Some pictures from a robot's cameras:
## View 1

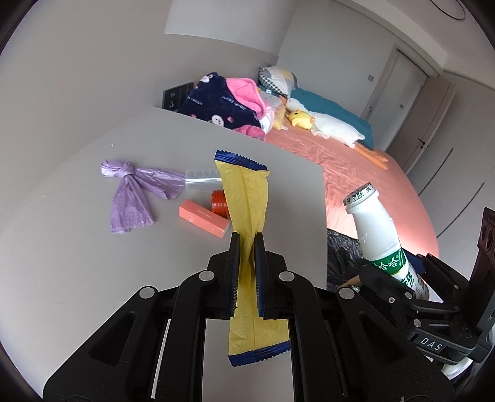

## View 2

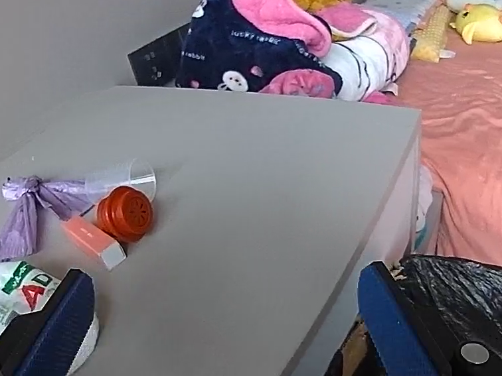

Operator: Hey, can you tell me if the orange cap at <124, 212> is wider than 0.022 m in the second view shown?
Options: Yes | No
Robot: Yes
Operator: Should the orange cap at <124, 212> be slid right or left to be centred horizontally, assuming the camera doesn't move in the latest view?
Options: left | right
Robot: right
